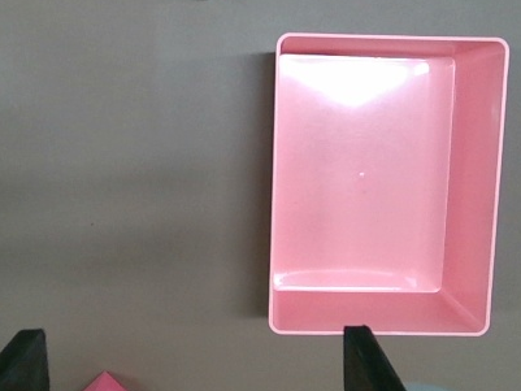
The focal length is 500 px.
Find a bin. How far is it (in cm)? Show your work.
Pixel: (493, 189)
Opposite edges: (271, 183), (497, 188)
Size in the image = √((497 - 271)² + (188 - 183)²) = 226 px
True size ≈ 25.4 cm
Distance = focal length × true size / size in the image = 500 × 25.4 / 226 = 56.2 cm
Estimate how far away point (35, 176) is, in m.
0.631
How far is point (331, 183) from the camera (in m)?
0.631
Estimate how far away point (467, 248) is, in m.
0.588
